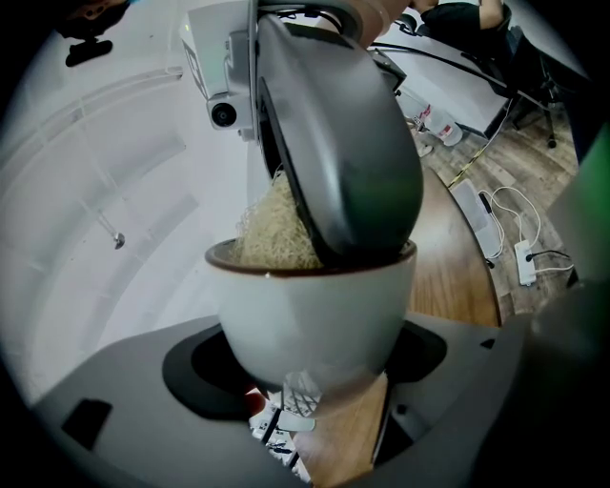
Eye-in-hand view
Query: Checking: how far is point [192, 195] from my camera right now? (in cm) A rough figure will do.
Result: 271 cm
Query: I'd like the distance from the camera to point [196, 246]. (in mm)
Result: 3306 mm
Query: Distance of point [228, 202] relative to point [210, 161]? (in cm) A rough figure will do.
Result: 84 cm
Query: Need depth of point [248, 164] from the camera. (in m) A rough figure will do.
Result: 1.84 m
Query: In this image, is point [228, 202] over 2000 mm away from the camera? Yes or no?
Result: yes
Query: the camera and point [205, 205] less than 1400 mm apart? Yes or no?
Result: no
